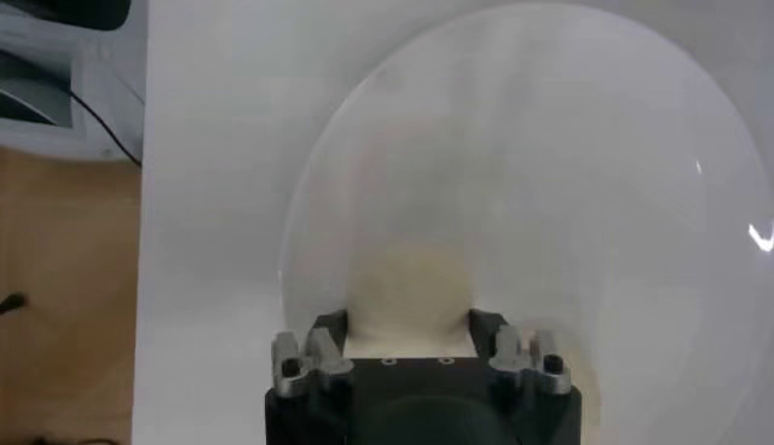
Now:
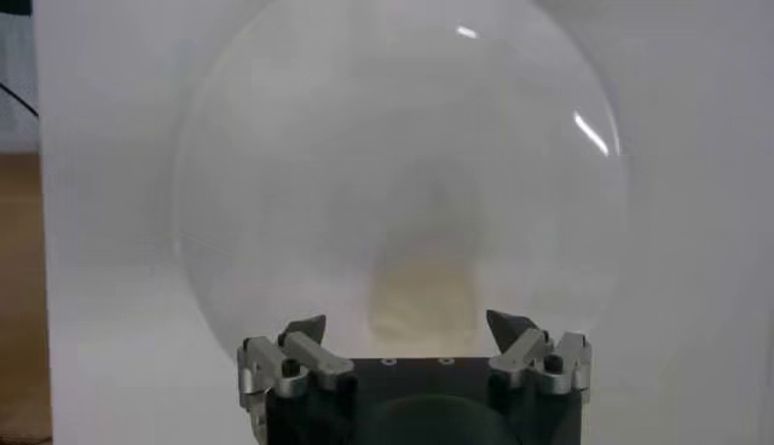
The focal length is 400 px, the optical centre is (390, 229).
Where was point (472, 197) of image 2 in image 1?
[598, 261]
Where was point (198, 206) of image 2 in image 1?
[305, 263]
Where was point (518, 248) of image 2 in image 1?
[645, 320]
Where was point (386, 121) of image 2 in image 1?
[510, 173]
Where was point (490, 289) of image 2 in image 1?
[611, 365]
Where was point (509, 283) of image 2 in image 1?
[633, 359]
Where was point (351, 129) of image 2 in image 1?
[472, 182]
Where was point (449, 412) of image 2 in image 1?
on the gripper
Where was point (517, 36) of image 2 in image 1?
[667, 83]
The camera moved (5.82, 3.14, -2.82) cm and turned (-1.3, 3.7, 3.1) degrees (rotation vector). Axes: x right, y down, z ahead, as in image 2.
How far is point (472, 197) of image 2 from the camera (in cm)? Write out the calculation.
Same point in image 1: (598, 261)
Lens distortion: small
Without the rotation = (598, 261) rotated by (1.3, -3.7, -3.1) degrees = (567, 241)
Parallax in x = 567 - 472 = 95 px
Pixels from centre = 567 - 390 = 177 px
Depth = (focal length × move right - pixels from centre × move ahead) / parallax = (400 × 5.82 - 177 × (-2.82)) / 95 = (2328 - (-499.14)) / 95 = 2827.14 / 95 = 29.8 cm
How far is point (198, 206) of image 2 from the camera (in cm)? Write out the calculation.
Same point in image 1: (305, 263)
Lens distortion: small
Without the rotation = (305, 263) rotated by (1.3, -3.7, -3.1) degrees = (280, 260)
Parallax in x = 280 - 198 = 82 px
Pixels from centre = 280 - 390 = -110 px
Depth = (focal length × move right - pixels from centre × move ahead) / parallax = (400 × 5.82 - (-110) × (-2.82)) / 82 = (2328 - 310.2) / 82 = 2017.8 / 82 = 24.6 cm
